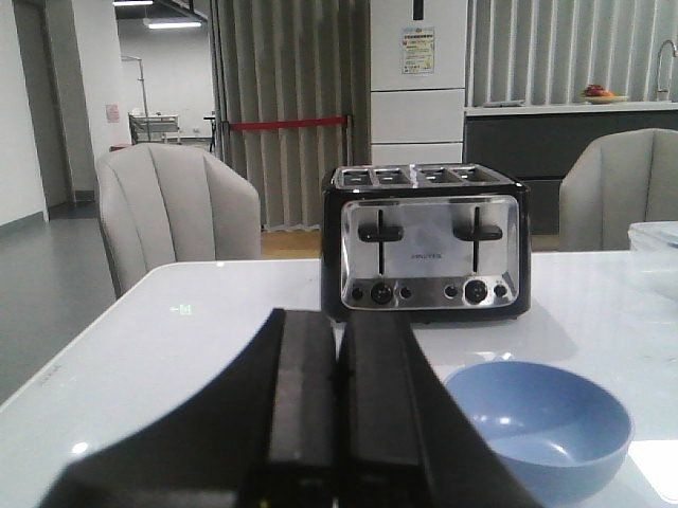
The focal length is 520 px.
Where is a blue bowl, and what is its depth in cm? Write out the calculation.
Position in the image: (556, 429)
Edges: (501, 361), (605, 485)
Apparent span = sqrt((605 - 501)^2 + (485 - 361)^2) = 162 px
Physical span ≈ 12.8 cm
Distance = focal length * physical span / apparent span = 520 * 12.8 / 162 = 41.1 cm
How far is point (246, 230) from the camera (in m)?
1.614
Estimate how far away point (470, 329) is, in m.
0.645
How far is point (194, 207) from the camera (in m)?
1.585
